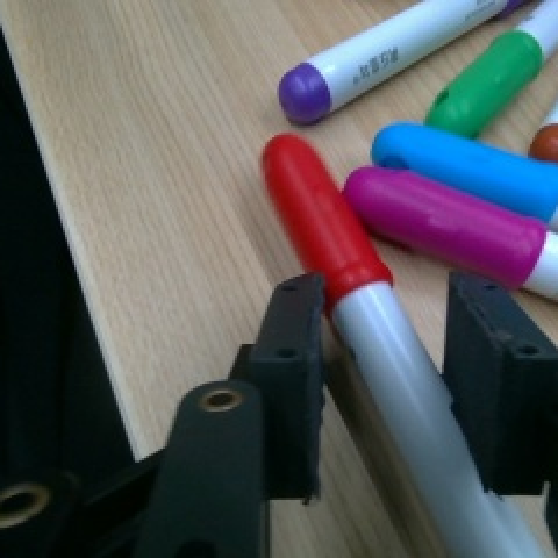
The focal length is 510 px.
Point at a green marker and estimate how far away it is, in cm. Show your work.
Location: (482, 89)
Endpoints: (493, 41), (531, 79)
Size in the image = √((531 - 493)² + (79 - 41)²) = 54 px
True size ≈ 1.6 cm
Distance = focal length × true size / size in the image = 510 × 1.6 / 54 = 15.1 cm
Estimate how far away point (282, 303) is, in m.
0.082
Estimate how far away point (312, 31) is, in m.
0.165
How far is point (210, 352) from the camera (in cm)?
11.2
